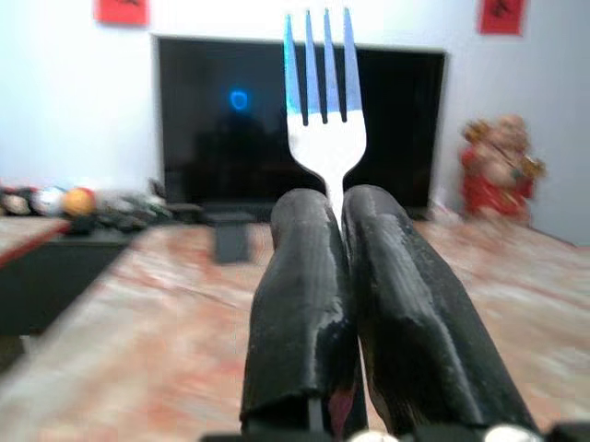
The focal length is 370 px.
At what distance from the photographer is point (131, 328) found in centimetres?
43.3

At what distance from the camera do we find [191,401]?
0.322 m

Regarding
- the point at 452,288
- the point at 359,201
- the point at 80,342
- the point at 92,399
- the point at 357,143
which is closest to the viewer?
the point at 452,288

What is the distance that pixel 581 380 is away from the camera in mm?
385

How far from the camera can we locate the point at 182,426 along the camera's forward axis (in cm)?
29.5

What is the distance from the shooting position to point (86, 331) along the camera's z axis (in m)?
0.422

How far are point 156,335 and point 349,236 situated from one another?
40.4cm

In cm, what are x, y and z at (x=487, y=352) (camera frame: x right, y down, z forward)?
(3.3, 2.3, 6.2)

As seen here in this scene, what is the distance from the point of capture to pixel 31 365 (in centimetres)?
35.9

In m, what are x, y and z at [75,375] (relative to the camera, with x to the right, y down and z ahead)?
(-0.212, 0.152, 0.348)

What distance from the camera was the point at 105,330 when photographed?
1.399 feet

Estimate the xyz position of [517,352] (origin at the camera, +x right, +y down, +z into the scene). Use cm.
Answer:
(26.3, 16.1, 43.1)

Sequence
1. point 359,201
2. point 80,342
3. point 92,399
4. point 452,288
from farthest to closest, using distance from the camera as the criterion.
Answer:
point 80,342
point 92,399
point 359,201
point 452,288

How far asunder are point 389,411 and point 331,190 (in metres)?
0.058

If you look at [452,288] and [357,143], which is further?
[357,143]

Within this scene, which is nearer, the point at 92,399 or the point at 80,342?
the point at 92,399

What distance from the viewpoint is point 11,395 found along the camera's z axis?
1.047ft

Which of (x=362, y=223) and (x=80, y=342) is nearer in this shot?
(x=362, y=223)

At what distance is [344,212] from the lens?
91 mm

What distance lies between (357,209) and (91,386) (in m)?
0.358

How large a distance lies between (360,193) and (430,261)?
0.030 metres

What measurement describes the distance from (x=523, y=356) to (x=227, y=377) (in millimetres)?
337

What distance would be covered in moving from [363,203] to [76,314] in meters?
0.487
